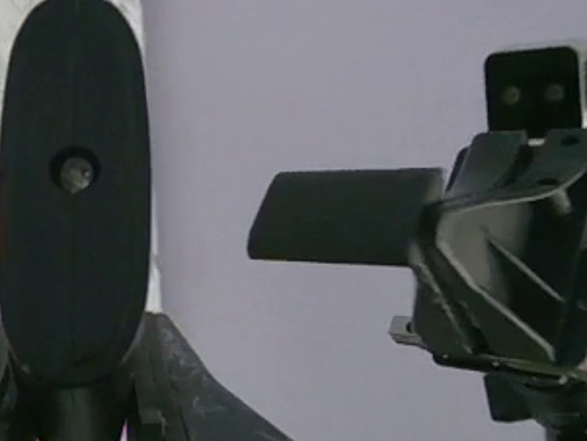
Compute the depth of the spot at pixel 578,422 in camera coordinates. Give it in centimetres. Round it. Just the number.
42
What's the additional depth of the spot at pixel 213,168 compared with the spot at pixel 219,400, in centimetres? Round it. Just the number.
78
Which is the far one, the spot at pixel 570,106 or the spot at pixel 408,402?
spot at pixel 408,402
